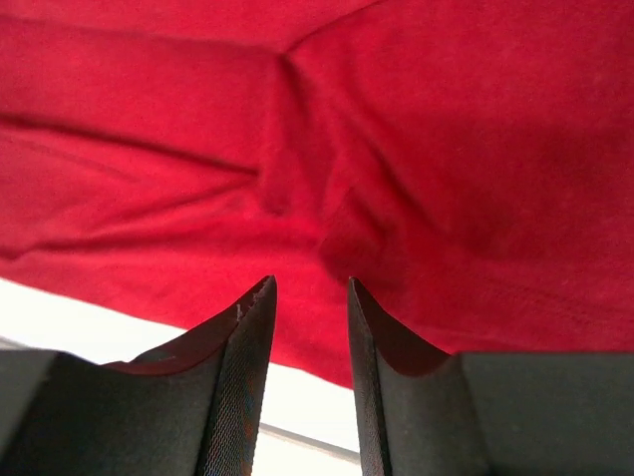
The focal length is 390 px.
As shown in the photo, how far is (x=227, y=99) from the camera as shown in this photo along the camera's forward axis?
159 millimetres

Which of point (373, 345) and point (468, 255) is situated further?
point (468, 255)

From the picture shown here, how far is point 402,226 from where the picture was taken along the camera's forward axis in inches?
6.38

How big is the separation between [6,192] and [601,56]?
299 millimetres

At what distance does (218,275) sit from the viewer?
0.698 feet

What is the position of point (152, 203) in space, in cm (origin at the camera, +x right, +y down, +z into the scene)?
(-8.4, -1.8, 20.1)

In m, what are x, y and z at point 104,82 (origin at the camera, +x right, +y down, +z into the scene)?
(-0.095, -0.069, 0.174)

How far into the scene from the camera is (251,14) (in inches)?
5.41

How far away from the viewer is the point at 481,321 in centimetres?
17.3

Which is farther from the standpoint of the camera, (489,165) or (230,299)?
(230,299)

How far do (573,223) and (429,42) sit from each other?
0.271ft

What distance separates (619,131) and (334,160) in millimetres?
96

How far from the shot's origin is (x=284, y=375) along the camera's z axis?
0.807ft

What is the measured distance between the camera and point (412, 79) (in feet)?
0.433

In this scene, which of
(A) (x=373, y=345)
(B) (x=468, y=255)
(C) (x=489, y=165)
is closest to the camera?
(A) (x=373, y=345)

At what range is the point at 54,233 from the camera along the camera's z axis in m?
0.241

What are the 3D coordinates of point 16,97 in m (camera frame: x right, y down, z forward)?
(-0.149, -0.070, 0.195)

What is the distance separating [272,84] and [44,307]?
0.261m

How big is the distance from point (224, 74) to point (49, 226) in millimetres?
163

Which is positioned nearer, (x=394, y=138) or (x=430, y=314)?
(x=394, y=138)

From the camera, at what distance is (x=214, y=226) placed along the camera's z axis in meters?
0.196

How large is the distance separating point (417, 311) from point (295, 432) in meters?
0.154

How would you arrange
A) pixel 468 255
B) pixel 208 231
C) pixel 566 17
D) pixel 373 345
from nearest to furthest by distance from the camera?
pixel 373 345 < pixel 566 17 < pixel 468 255 < pixel 208 231
